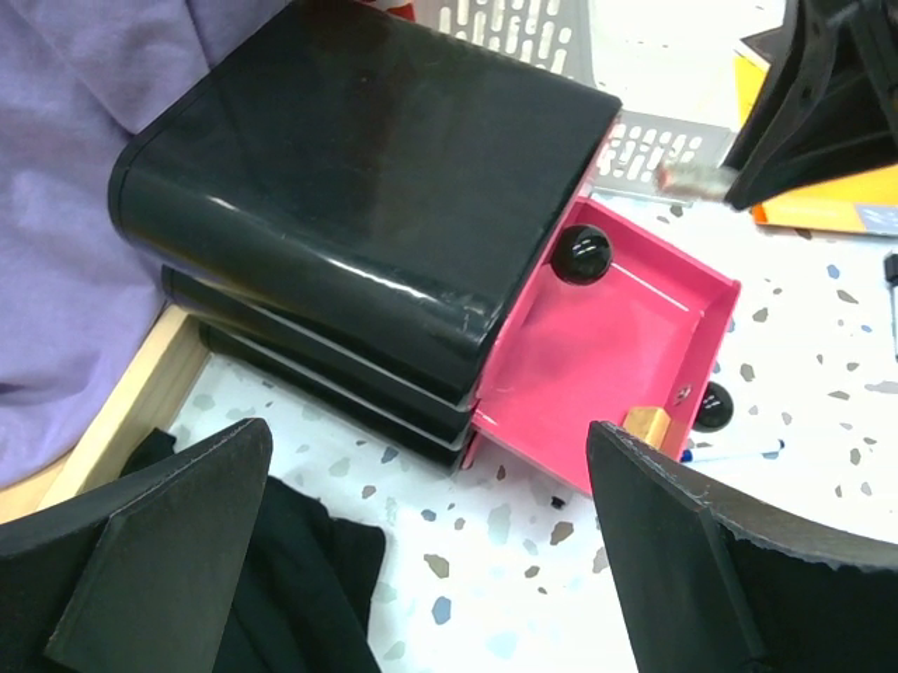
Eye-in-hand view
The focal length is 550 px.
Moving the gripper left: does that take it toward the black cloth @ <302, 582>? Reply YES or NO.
YES
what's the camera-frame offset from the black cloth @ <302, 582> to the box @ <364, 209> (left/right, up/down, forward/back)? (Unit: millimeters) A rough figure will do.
Right: 38 millimeters, then up: 180 millimeters, then back: 39 millimeters
